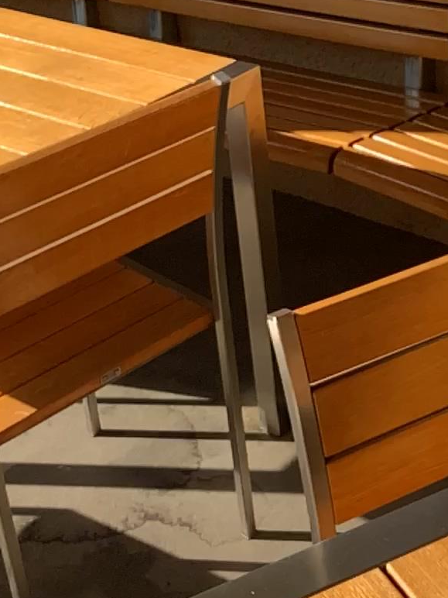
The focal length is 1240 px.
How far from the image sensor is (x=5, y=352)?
1915 millimetres

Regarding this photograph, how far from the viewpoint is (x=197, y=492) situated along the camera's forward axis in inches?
89.8

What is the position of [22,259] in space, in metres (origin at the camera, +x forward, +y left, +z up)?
(1.63, 0.26, 0.05)

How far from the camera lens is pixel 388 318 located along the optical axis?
118cm

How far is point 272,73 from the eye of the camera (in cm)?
286

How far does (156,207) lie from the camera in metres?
1.76

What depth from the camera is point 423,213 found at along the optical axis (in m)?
2.44

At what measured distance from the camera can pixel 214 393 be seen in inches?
102

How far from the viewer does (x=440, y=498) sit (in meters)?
1.22

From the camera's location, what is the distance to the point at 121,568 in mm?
2134
